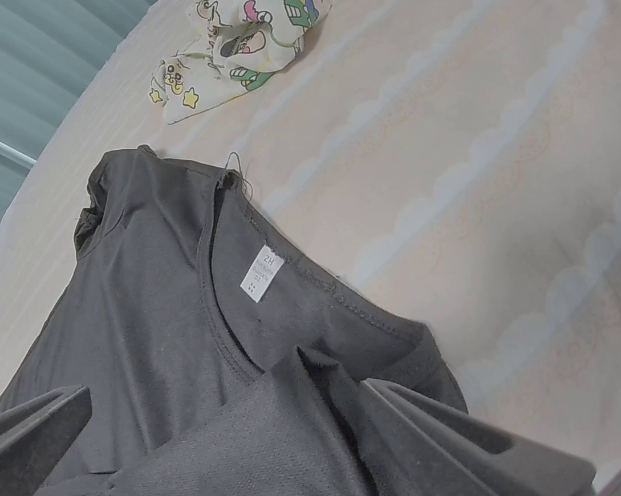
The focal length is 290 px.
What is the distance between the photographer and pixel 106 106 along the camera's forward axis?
0.534 meters

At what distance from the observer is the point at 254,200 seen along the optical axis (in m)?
0.208

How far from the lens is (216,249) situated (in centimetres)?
20.4

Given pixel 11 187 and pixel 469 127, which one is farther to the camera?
pixel 11 187

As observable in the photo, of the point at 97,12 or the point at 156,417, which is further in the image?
the point at 97,12

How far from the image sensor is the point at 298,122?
0.716ft

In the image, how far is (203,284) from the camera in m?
0.197

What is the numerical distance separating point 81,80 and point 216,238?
155.0cm

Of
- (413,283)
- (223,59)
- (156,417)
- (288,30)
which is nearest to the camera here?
(413,283)

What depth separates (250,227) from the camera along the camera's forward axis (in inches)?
7.77

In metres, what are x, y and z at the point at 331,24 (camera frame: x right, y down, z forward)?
(0.033, -0.210, 0.247)

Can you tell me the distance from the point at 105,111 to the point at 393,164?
0.652m

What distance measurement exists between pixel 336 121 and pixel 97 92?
872 millimetres

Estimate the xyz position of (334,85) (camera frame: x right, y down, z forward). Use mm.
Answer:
(24, -124, 216)

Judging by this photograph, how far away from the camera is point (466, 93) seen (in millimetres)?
167

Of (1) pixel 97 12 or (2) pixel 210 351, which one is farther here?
(1) pixel 97 12

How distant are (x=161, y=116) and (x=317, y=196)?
0.941ft

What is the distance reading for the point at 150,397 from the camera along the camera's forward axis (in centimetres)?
17.5

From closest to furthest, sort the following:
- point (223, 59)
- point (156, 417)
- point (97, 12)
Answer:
point (156, 417)
point (223, 59)
point (97, 12)

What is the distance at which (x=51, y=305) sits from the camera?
0.310 metres

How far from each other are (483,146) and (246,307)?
0.164 meters

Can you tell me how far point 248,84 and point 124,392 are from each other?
0.297 meters

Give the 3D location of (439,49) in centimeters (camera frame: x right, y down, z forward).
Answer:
(9.9, -13.4, 18.5)
